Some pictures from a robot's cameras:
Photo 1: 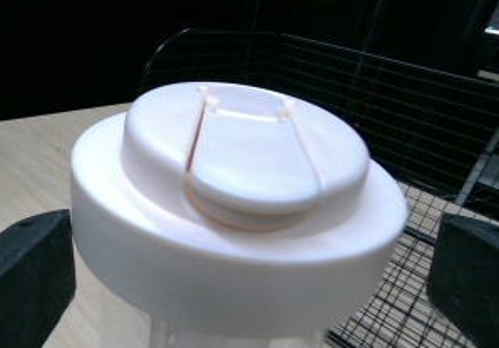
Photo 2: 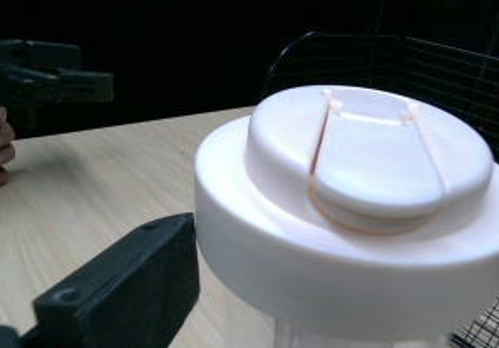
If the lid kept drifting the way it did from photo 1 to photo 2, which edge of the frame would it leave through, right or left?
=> right
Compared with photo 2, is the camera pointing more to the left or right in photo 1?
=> right
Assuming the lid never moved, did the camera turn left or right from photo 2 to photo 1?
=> right
